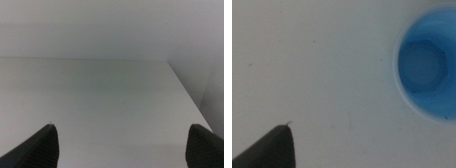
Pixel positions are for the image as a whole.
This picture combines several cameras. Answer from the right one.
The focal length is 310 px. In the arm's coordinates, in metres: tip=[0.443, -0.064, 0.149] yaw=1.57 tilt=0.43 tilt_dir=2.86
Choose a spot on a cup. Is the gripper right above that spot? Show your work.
Cup: at (453, 63)
Going straight down, the gripper lands at: (364, 107)
Gap right in the image ≈ 0.073 m
Gap up in the image ≈ 0.034 m
Image right, in the arm's axes = (cos(yaw), sin(yaw)) = (cos(1.57), sin(1.57)) = (0.001, 1.000)
Image up, in the arm's axes = (-sin(yaw), cos(yaw)) = (-1.000, 0.001)
Move = gap right · image right + gap up · image up = 0.073 · (0.001, 1.000) + 0.034 · (-1.000, 0.001) = (-0.034, 0.073) m
Goal = tip + move = (0.443, -0.064) + (-0.034, 0.073) = (0.409, 0.009) m
Distance to move = √((-0.034)² + 0.073²) = 0.081 m
Lined up (within 0.02 m)? 0.081 ≥ 0.02, so no
